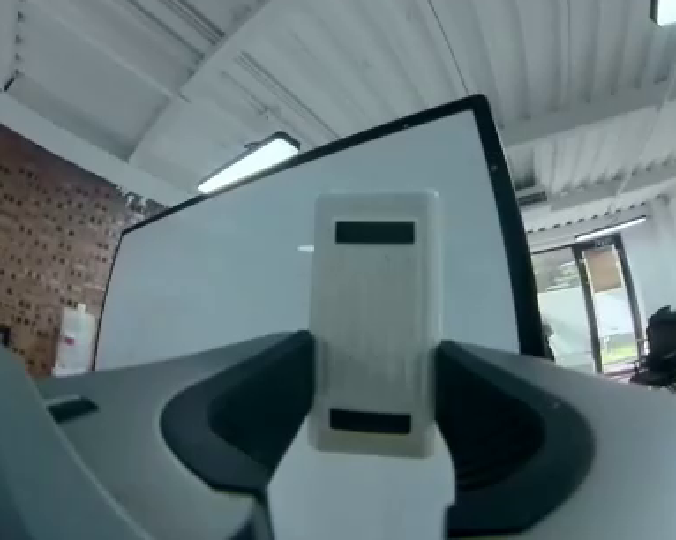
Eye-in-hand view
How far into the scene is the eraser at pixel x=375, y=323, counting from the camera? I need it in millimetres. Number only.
109
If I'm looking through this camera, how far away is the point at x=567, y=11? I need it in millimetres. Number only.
671
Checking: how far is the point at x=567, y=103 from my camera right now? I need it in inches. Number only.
52.5
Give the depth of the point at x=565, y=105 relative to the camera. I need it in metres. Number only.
1.354
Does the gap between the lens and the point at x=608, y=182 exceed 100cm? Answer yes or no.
yes
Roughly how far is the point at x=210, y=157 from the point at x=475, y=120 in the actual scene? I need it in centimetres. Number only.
280.0
